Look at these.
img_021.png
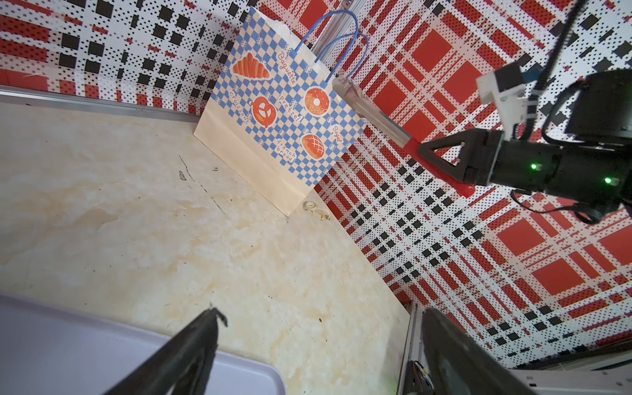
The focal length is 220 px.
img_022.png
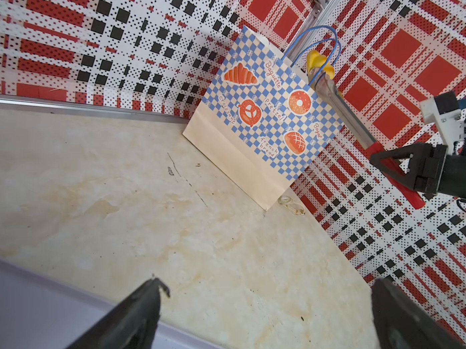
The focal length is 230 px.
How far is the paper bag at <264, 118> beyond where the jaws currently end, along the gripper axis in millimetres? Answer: approximately 398 mm
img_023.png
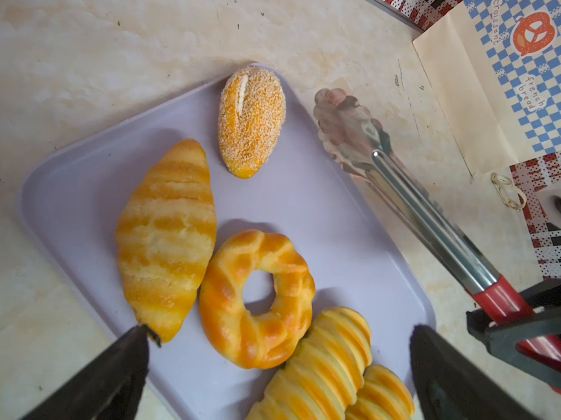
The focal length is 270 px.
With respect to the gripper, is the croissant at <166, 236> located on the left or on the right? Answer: left
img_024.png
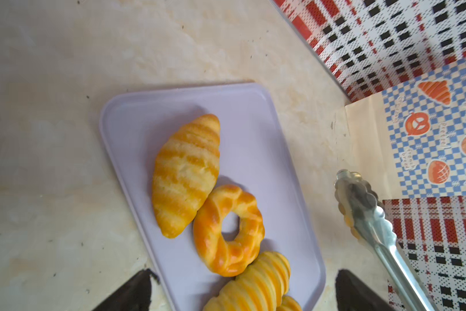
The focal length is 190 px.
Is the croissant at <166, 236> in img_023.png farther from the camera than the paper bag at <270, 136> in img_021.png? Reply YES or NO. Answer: NO
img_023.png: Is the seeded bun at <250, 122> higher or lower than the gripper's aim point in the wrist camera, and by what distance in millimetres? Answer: 27 mm up
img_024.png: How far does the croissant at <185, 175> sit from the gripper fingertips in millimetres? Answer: approximately 123 mm
